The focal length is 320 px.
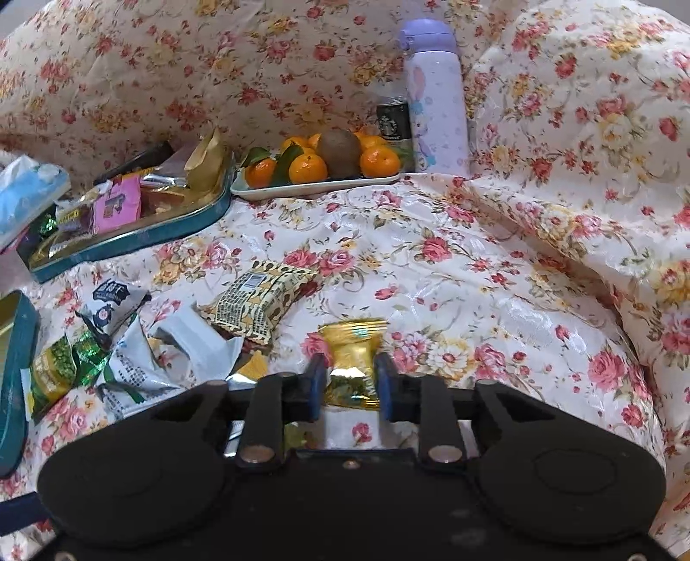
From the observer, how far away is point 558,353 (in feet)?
0.507

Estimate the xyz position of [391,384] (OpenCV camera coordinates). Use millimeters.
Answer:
(12, 32, 99)

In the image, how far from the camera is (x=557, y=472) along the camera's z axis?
44mm

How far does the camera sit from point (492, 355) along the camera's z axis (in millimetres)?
164

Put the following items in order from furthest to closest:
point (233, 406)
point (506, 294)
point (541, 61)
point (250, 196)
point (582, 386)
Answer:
point (250, 196) > point (541, 61) > point (506, 294) > point (582, 386) > point (233, 406)

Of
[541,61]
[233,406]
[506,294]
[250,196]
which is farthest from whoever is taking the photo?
[250,196]

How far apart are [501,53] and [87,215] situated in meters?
0.499

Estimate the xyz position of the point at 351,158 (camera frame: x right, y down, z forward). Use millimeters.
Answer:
(-2, -134, 329)

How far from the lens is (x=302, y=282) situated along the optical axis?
8.23 inches

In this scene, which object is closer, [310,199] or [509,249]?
[509,249]

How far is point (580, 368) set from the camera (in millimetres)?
145

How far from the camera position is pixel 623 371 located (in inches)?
5.24

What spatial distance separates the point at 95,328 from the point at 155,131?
1.035ft

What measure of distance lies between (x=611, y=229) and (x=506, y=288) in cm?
8.4

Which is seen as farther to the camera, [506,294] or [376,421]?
[506,294]

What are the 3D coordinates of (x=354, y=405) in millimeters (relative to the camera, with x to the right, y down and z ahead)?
(0, 54, 136)

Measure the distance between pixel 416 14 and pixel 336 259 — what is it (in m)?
0.308

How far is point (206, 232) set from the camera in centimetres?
28.7

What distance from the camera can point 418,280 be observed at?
0.690ft

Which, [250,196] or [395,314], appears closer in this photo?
[395,314]

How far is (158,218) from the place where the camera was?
0.902ft

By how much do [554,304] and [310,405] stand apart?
17.3cm

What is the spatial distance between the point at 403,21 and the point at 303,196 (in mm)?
247
